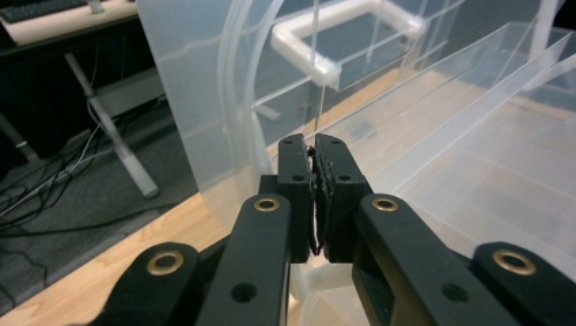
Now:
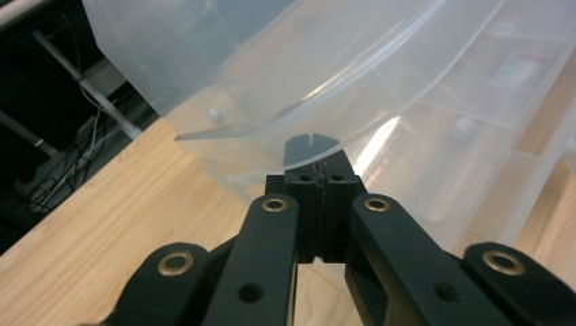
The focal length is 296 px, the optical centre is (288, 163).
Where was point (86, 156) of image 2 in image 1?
[69, 170]
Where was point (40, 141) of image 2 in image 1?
[23, 143]
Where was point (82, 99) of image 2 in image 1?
[83, 112]
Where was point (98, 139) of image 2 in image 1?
[87, 155]
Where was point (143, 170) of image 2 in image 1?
hidden
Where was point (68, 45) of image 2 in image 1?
[89, 60]
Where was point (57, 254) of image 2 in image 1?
out of view
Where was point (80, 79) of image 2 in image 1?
[91, 96]
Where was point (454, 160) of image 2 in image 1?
out of view
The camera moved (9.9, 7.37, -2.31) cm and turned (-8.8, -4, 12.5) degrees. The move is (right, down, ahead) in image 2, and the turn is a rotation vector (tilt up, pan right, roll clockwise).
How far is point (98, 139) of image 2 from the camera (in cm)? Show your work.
In image 1: (87, 155)
Lens distortion: small
Corrected for the turn = (87, 155) rotated by (8.8, 4, -12.5) degrees = (113, 151)
Disparity in x = 113 - 98 = 15 px
Pixels from centre = 113 - 288 = -175 px
Depth = (focal length * move right - pixels from centre * move ahead) / disparity = (296 * 9.9 - (-175) * (-2.31)) / 15 = (2930.4 - 404.25) / 15 = 2526.15 / 15 = 168.4 cm
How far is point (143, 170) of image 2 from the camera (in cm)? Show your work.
In image 1: hidden, so can't triangulate
Depth ≈ 37.8 cm
